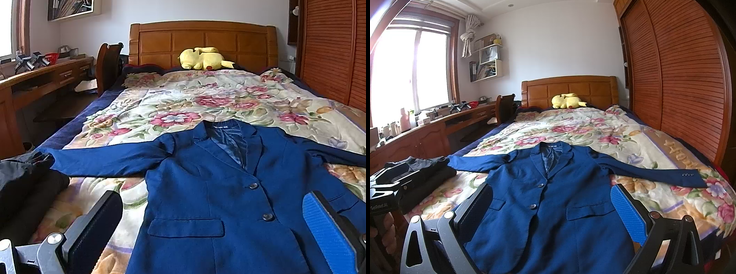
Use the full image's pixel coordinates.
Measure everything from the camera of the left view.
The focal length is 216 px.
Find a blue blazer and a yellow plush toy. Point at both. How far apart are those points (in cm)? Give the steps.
Blue blazer: at (217, 230), depth ≈ 33.0 cm
Yellow plush toy: at (203, 58), depth ≈ 170.1 cm
Difference across the image ≈ 78.1 cm
Depth difference = 170.1 - 33.0 = 137.1 cm
Straight-line distance = √(difference across the image² + depth difference²) = √(78.1² + 137.1²) = 157.8 cm
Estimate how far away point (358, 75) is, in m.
1.012
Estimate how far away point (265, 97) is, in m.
1.188
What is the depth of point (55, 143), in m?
0.610
